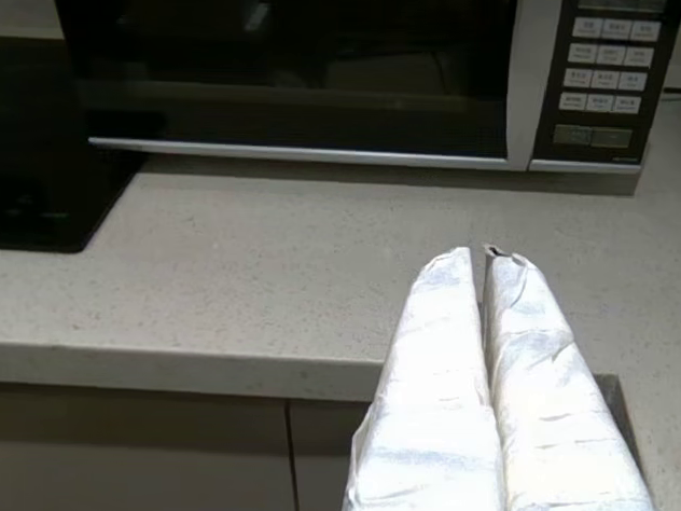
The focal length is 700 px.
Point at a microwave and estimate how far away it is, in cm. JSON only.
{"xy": [364, 41], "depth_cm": 54.6}
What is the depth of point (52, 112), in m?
0.693
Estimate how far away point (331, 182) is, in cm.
63.0
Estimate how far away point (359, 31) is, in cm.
54.2
